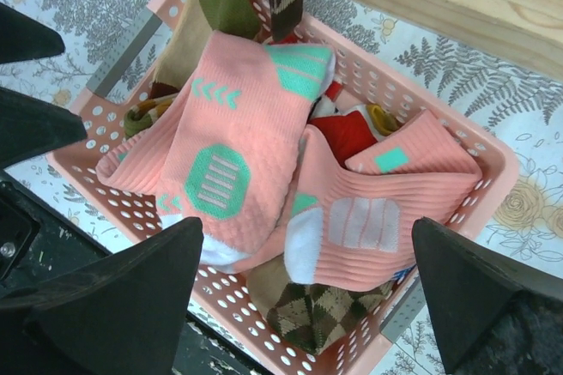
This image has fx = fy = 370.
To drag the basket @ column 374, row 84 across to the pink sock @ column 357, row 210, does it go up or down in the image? down
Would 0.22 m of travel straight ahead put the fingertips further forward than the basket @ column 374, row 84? Yes
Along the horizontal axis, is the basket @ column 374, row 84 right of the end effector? Yes
